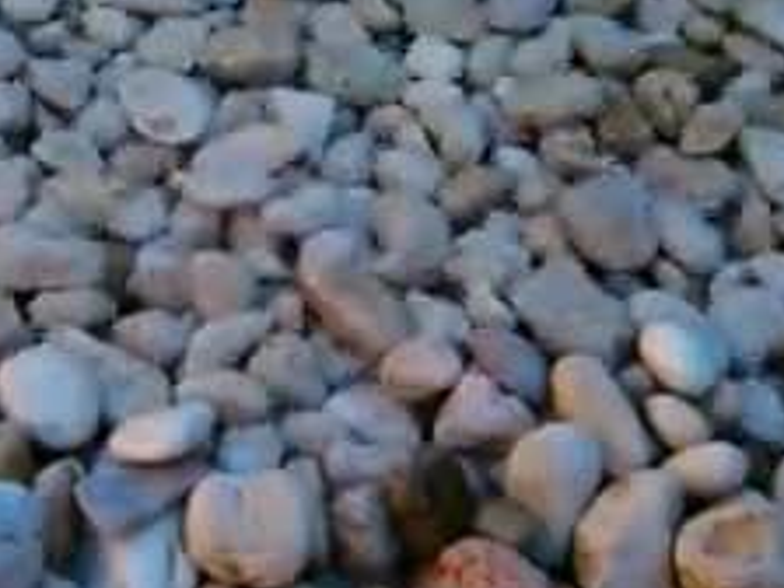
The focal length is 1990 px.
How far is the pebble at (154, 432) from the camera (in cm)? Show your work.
Endpoints: (104, 449), (216, 422)
True size ~ 5.1 cm
Size in the image = sqrt((216 - 104)**2 + (449 - 422)**2) = 115 px
Distance = focal length * true size / size in the image = 1990 * 5.1 / 115 = 88.3 cm
